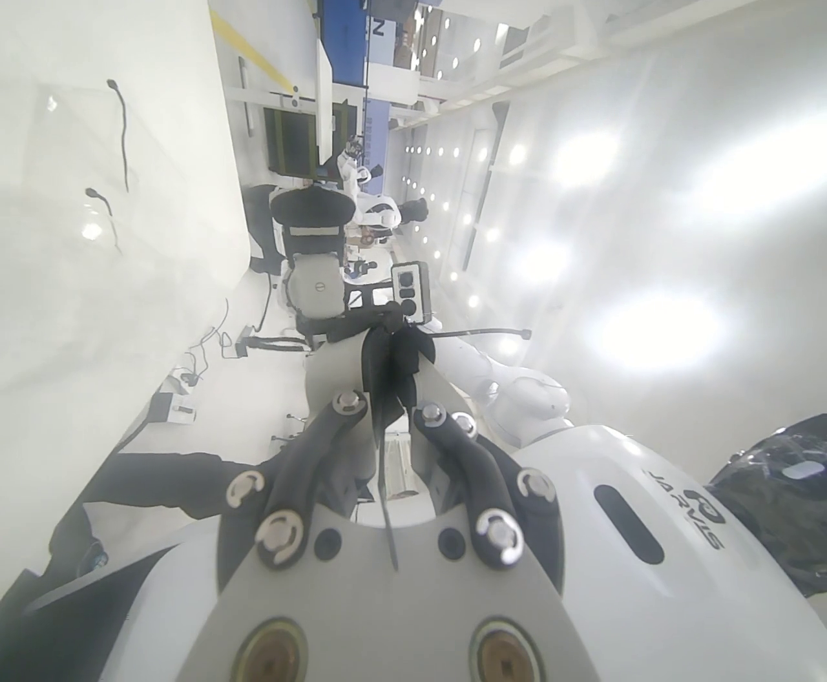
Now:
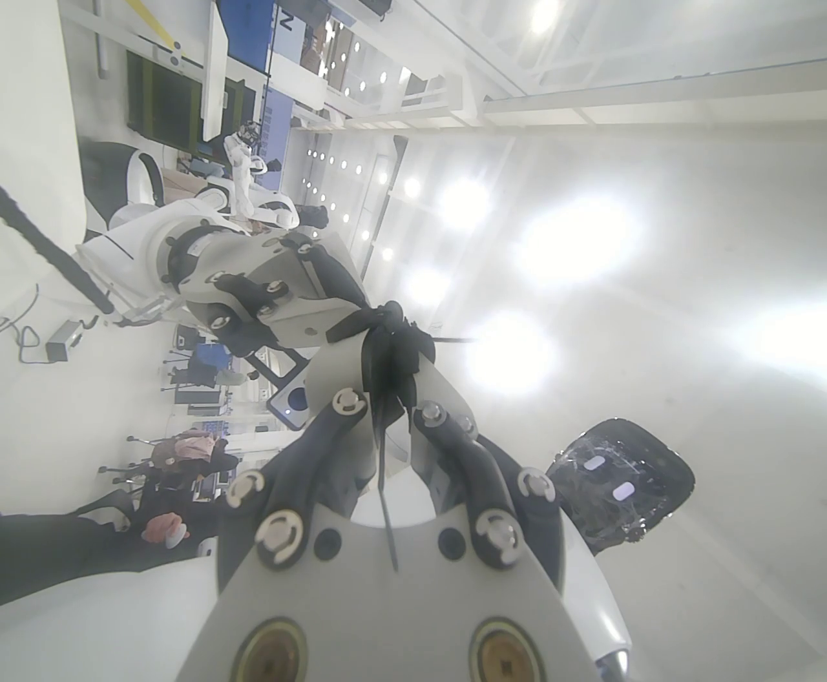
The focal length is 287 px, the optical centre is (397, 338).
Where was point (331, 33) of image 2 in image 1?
[420, 21]
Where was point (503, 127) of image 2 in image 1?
[638, 45]
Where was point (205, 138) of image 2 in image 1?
[321, 162]
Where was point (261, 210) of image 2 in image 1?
[368, 215]
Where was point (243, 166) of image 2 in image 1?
[351, 178]
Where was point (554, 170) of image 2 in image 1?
[727, 75]
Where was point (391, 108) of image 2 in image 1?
[488, 74]
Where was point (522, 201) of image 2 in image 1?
[672, 132]
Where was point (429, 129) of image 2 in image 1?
[535, 82]
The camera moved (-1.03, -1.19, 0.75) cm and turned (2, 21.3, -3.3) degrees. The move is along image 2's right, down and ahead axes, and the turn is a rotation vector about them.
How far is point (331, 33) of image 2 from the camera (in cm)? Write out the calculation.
Same point in image 1: (420, 21)
Lens distortion: small
Corrected for the turn = (420, 21) rotated by (-2, -21.3, 3.3) degrees = (330, 33)
Shift in x = 330 - 331 = -1 px, too small to triangulate
Depth by eye ≈ 522.8 cm
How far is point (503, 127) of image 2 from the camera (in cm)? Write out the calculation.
Same point in image 1: (638, 45)
Lens distortion: small
Corrected for the turn = (638, 45) rotated by (-2, -21.3, 3.3) degrees = (502, 127)
Shift in x = 502 - 503 = -1 px, too small to triangulate
Depth by eye ≈ 457.8 cm
